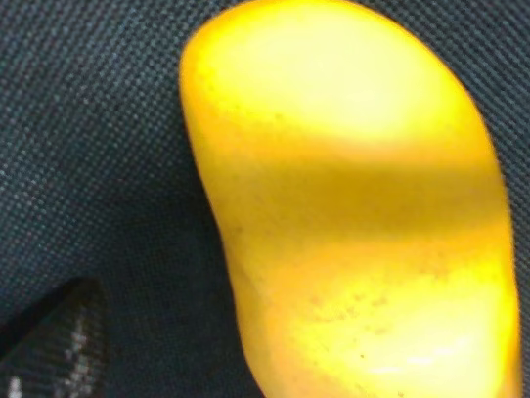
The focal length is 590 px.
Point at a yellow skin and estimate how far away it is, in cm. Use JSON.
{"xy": [346, 160], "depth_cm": 9.9}
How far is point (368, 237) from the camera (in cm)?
10.2
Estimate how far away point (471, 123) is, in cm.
10.7
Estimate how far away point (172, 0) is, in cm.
12.9
